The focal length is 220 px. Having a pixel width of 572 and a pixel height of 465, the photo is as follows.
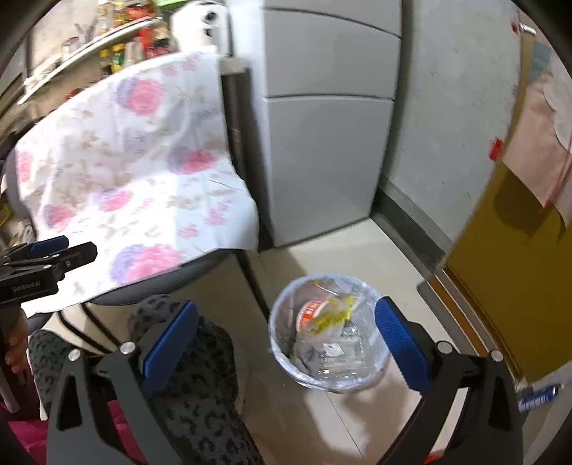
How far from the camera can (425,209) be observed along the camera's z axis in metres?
0.79

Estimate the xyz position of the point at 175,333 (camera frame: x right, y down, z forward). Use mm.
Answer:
(-48, 40, 82)

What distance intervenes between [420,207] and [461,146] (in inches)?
13.36

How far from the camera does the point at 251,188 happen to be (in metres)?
0.87

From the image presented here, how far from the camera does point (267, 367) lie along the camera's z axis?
610 mm

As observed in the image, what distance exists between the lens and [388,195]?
970 millimetres

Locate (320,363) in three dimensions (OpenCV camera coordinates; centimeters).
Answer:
(7.8, 26.8, 42.7)

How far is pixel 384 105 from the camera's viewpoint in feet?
2.05

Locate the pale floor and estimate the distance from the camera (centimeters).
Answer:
(322, 258), 90.7 centimeters

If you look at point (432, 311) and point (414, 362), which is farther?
point (432, 311)

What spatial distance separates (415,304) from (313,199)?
58.1 cm

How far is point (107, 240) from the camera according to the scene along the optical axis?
0.35m

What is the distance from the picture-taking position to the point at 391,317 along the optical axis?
91mm

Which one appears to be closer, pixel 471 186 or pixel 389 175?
pixel 471 186

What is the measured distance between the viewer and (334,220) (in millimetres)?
957

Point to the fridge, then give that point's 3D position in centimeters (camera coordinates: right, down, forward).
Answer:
(322,143), at (11.9, -31.5, 65.6)

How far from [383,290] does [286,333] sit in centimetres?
47.1

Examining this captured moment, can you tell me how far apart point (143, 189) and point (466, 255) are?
43.06 inches
